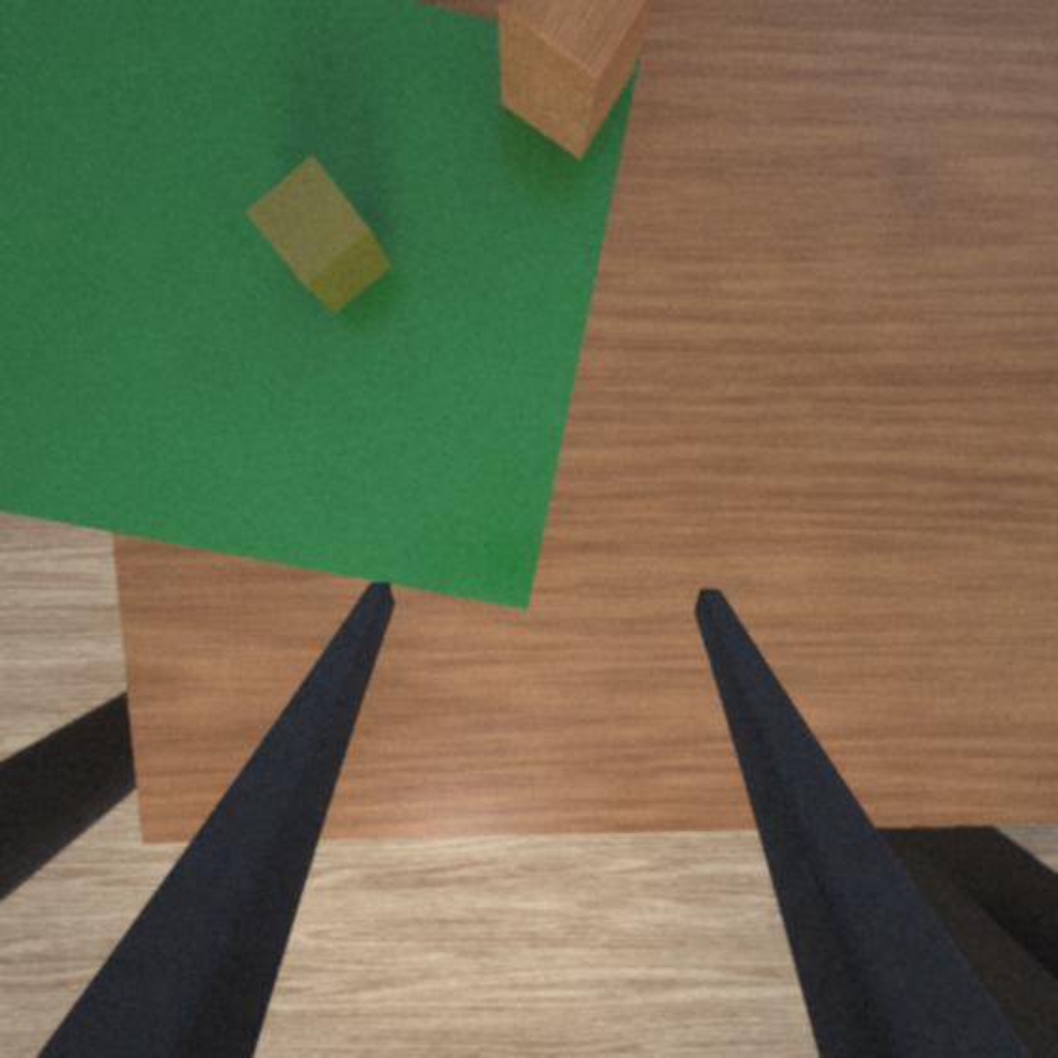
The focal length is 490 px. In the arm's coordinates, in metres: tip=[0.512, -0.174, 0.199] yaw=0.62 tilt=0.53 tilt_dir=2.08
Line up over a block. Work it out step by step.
Block: at (320, 235)
Where the gripper would land: (528, 536)
Offset right in the picture ≈ -0.113 m
Offset up in the picture ≈ 0.164 m
Picture right, in the arm's axes = (cos(yaw), sin(yaw)) = (cos(0.62), sin(0.62)) = (0.814, 0.581)
Picture up, in the arm's axes = (-sin(yaw), cos(yaw)) = (-0.581, 0.814)
Move = offset right × picture right + offset up × picture up = -0.113 × (0.814, 0.581) + 0.164 × (-0.581, 0.814) = (-0.187, 0.068) m
Goal = tip + move = (0.512, -0.174) + (-0.187, 0.068) = (0.325, -0.106) m
Length of the move = √((-0.187)² + 0.068²) = 0.199 m
Lined up to begin with (within 0.02 m)? 0.199 ≥ 0.02, so no
